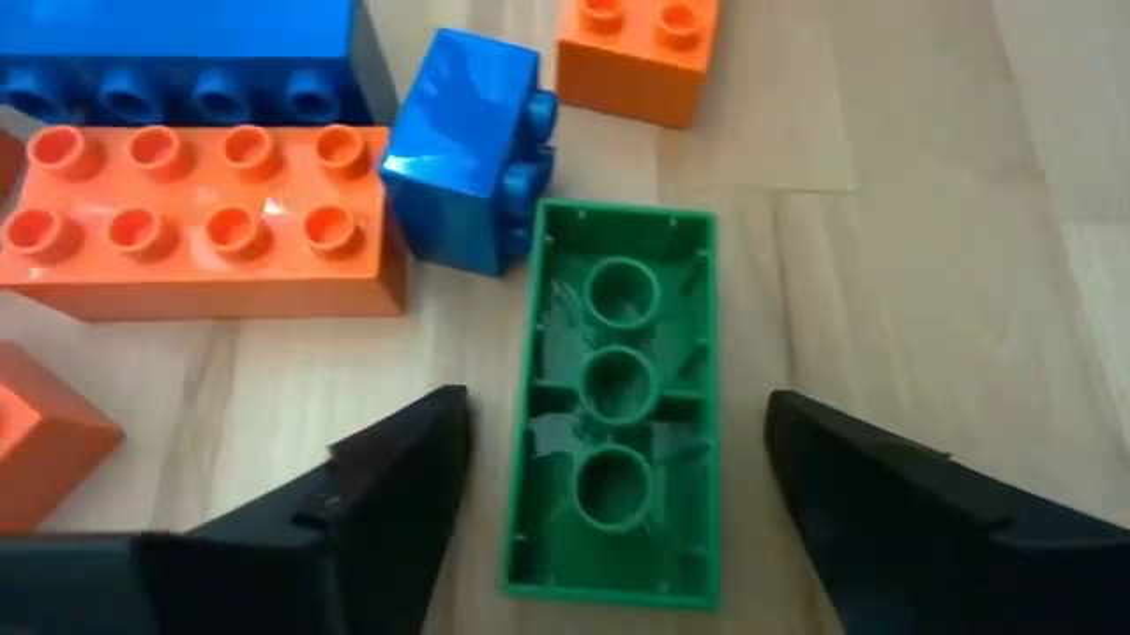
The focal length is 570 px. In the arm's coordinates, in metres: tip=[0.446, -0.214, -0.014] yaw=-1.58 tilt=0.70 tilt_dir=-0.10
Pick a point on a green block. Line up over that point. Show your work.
Green block: at (615, 397)
Where the gripper would land: (623, 422)
Error right in the image ≈ -0.005 m
Error up in the image ≈ 0.001 m
Image right, in the arm's axes = (cos(yaw), sin(yaw)) = (cos(-1.58), sin(-1.58)) = (-0.009, -1.000)
Image up, in the arm's axes = (-sin(yaw), cos(yaw)) = (1.000, -0.009)
Move = error right × image right + error up × image up = -0.005 × (-0.009, -1.000) + 0.001 × (1.000, -0.009) = (0.001, 0.005) m
Target = tip + move = (0.446, -0.214) + (0.001, 0.005) = (0.447, -0.209) m
Distance to move = √(0.001² + 0.005²) = 0.005 m
Lined up to begin with (within 0.02 m)? 0.005 < 0.02, so yes
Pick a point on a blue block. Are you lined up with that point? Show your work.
Blue block: at (463, 150)
Where the gripper would land: (623, 422)
Error right in the image ≈ -0.029 m
Error up in the image ≈ 0.037 m
Image right, in the arm's axes = (cos(yaw), sin(yaw)) = (cos(-1.58), sin(-1.58)) = (-0.009, -1.000)
Image up, in the arm's axes = (-sin(yaw), cos(yaw)) = (1.000, -0.009)
Move = error right × image right + error up × image up = -0.029 × (-0.009, -1.000) + 0.037 × (1.000, -0.009) = (0.037, 0.029) m
Target = tip + move = (0.446, -0.214) + (0.037, 0.029) = (0.483, -0.185) m
Distance to move = √(0.037² + 0.029²) = 0.047 m
Lined up (within 0.02 m)? 0.047 ≥ 0.02, so no
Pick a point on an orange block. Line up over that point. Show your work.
Orange block: at (195, 223)
Where the gripper would land: (623, 422)
Error right in the image ≈ -0.074 m
Error up in the image ≈ 0.029 m
Image right, in the arm's axes = (cos(yaw), sin(yaw)) = (cos(-1.58), sin(-1.58)) = (-0.009, -1.000)
Image up, in the arm's axes = (-sin(yaw), cos(yaw)) = (1.000, -0.009)
Move = error right × image right + error up × image up = -0.074 × (-0.009, -1.000) + 0.029 × (1.000, -0.009) = (0.030, 0.074) m
Target = tip + move = (0.446, -0.214) + (0.030, 0.074) = (0.476, -0.140) m
Distance to move = √(0.030² + 0.074²) = 0.080 m
Lined up to begin with (within 0.02 m)? 0.080 ≥ 0.02, so no
